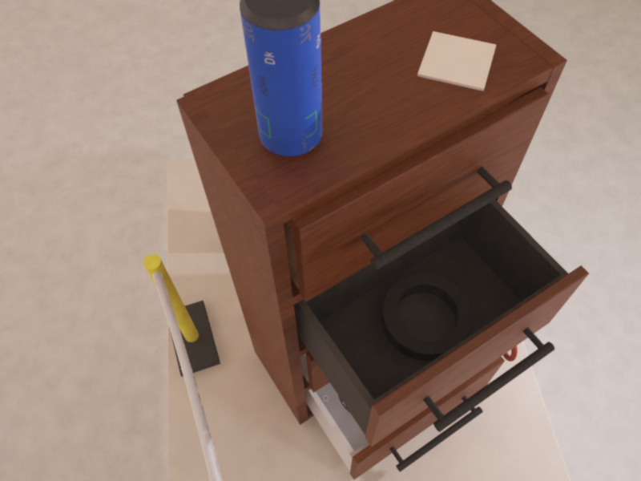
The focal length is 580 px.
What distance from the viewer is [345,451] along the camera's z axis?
86.0 centimetres

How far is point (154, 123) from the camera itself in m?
2.300

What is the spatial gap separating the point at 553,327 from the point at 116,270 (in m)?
1.437

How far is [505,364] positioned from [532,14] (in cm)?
209.3

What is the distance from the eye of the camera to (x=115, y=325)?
1.852 meters

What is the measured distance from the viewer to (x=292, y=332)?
0.649 m

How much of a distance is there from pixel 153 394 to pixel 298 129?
58.13 inches

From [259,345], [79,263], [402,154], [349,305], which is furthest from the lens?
[79,263]

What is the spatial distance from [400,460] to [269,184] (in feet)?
1.876

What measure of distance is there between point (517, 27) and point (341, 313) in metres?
0.383

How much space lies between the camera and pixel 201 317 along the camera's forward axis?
3.520ft

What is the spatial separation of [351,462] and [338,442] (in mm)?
34

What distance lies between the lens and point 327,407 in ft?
3.212

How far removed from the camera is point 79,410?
1711 millimetres

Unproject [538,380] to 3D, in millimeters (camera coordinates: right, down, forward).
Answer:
(652, 419, 1738)

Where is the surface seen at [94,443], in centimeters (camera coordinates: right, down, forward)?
(-64.7, 58.2, 166.1)

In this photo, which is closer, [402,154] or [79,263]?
[402,154]

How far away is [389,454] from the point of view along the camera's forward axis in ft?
3.065

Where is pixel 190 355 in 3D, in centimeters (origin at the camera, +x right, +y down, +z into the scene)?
(-23.3, 20.5, 103.5)

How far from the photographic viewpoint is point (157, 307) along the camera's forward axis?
1882mm

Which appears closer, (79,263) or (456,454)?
(456,454)

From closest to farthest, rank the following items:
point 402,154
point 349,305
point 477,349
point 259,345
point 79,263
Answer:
1. point 402,154
2. point 477,349
3. point 349,305
4. point 259,345
5. point 79,263

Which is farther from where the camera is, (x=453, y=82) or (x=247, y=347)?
(x=247, y=347)
